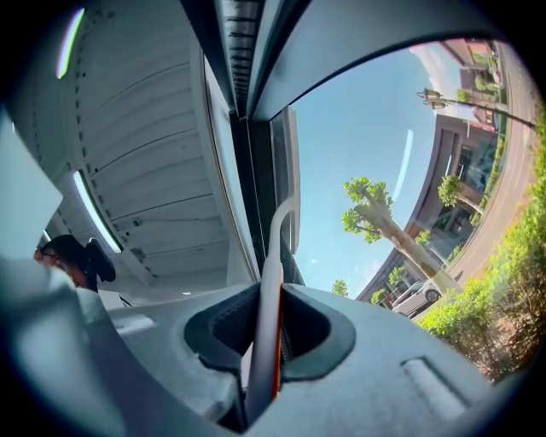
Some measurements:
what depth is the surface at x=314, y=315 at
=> The depth is 64 millimeters.
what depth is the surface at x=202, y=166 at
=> The depth is 1140 millimeters.
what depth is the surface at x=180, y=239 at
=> The depth is 1502 millimeters.
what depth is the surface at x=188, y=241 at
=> The depth is 1551 millimeters.
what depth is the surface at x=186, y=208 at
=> The depth is 1318 millimeters.
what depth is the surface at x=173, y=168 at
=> The depth is 1072 millimeters.
